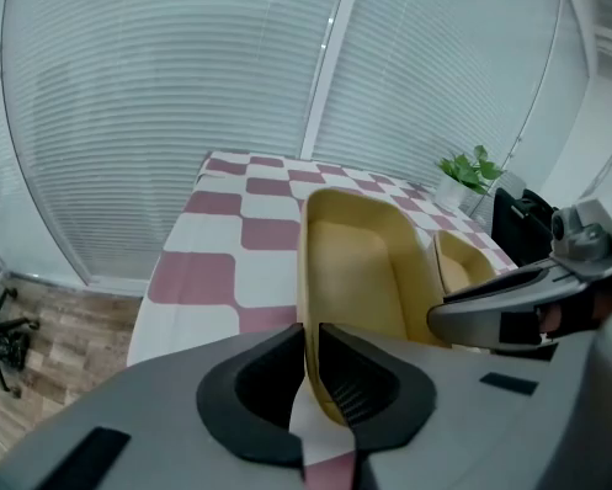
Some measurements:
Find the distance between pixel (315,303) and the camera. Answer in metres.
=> Its depth is about 0.142 m.
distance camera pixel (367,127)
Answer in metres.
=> I'd say 0.483 m.
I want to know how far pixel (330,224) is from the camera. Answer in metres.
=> 0.178 m, roughly.
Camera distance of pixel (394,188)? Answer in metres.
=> Roughly 0.497 m.
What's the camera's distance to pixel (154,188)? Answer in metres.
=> Somewhere near 0.463 m.
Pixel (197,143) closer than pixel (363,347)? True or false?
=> False.
